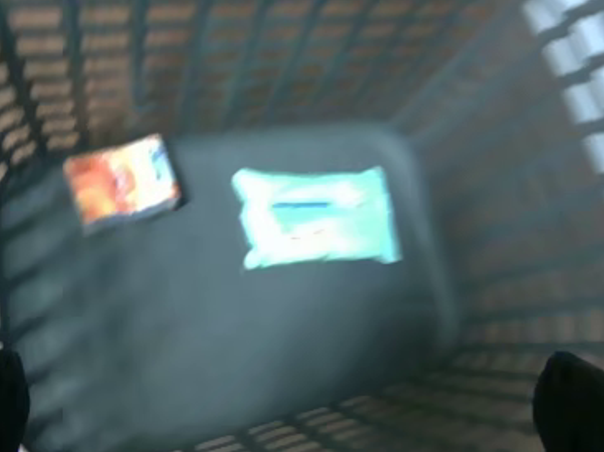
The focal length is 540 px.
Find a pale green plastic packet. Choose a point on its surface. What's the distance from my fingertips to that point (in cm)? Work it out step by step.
Where the fingertips would meet: at (273, 381), depth ~ 9.5 cm
Pale green plastic packet: at (316, 216), depth ~ 44.0 cm
Forward = object depth - fingertip depth = 44.0 - 9.5 = 34.5 cm
Right of the fingertips ~ 3.2 cm
Down from the fingertips ~ -1.3 cm
Total distance = sqrt(forward**2 + right**2 + down**2) = sqrt(34.5**2 + 3.2**2 + (-1.3)**2) = 34.7 cm
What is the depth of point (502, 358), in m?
0.392
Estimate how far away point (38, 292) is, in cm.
38.1
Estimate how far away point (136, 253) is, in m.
0.409
